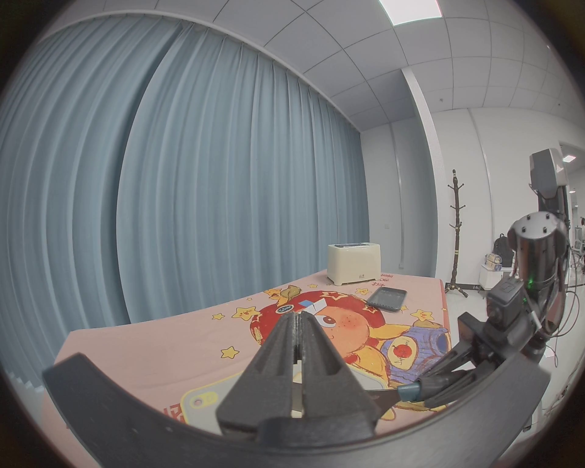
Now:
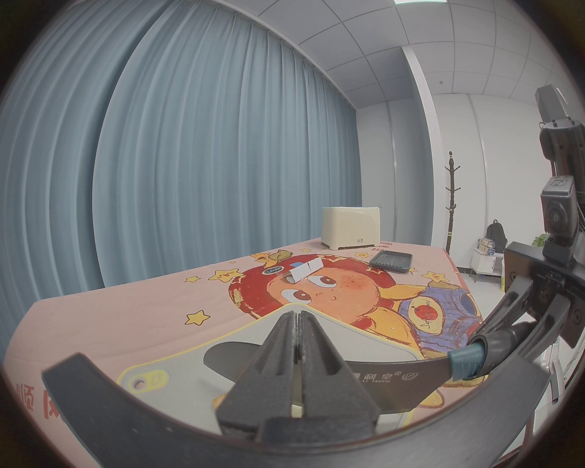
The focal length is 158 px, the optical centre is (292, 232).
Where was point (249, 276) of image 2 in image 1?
[265, 314]
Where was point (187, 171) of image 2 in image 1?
[204, 206]
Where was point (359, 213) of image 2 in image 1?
[361, 251]
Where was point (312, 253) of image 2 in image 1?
[318, 289]
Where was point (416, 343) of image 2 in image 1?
[387, 376]
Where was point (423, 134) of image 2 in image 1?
[426, 153]
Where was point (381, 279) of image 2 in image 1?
[373, 319]
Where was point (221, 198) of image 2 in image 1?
[234, 231]
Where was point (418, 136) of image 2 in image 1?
[422, 155]
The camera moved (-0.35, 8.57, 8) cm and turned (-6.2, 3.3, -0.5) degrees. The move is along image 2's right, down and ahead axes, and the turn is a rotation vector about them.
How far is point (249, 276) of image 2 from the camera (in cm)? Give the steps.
In image 1: (265, 314)
Lens distortion: too large to triangulate
Depth by eye ≈ 35.4 cm
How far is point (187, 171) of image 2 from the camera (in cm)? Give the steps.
In image 1: (204, 206)
Lens distortion: too large to triangulate
Depth by eye ≈ 73.3 cm
